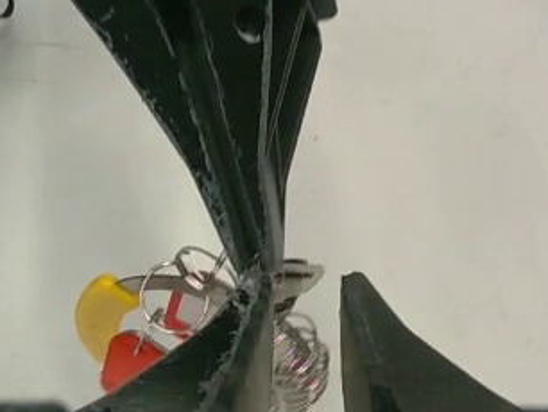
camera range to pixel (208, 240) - 0.507 metres.
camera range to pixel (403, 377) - 0.088 metres.
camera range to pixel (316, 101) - 0.616 metres.
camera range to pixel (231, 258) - 0.209 metres.
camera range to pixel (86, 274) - 0.467 metres.
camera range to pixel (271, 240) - 0.204 metres.
